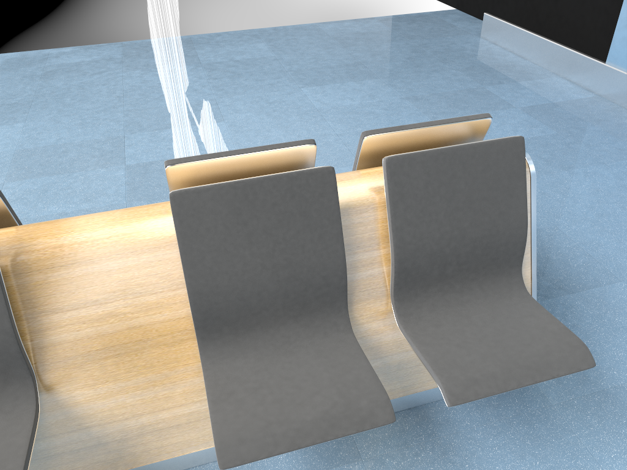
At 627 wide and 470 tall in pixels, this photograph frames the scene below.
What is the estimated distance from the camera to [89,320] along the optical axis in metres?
1.61

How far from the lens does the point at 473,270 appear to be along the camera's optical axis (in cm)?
186

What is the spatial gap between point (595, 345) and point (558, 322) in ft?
1.94

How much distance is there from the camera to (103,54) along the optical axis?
18.5 feet

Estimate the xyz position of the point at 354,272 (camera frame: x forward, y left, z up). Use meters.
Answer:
(1.79, -0.13, -0.12)

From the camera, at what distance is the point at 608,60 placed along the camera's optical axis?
14.1 ft

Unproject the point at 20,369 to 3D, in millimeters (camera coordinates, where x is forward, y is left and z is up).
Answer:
(1544, 833, -382)

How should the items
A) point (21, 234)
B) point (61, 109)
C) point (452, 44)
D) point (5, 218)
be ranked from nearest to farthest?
point (21, 234) → point (5, 218) → point (61, 109) → point (452, 44)

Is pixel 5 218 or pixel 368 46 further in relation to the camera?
pixel 368 46

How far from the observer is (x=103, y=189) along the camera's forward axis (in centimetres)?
333

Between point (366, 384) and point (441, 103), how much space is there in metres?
3.27

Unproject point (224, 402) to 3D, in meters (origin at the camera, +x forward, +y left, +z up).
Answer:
(1.53, 0.25, -0.47)

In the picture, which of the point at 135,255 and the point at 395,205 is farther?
the point at 395,205

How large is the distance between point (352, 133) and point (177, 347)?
101 inches

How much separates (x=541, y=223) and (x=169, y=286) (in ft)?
6.94

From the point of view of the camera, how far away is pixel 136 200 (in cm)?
322

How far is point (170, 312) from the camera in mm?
1664

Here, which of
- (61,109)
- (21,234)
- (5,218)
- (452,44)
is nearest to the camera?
(21,234)

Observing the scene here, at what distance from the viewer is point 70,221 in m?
1.60

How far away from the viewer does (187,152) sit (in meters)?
2.65

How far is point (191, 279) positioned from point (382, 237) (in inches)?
24.9

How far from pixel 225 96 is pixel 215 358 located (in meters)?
3.30

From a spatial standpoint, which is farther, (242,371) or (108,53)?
(108,53)
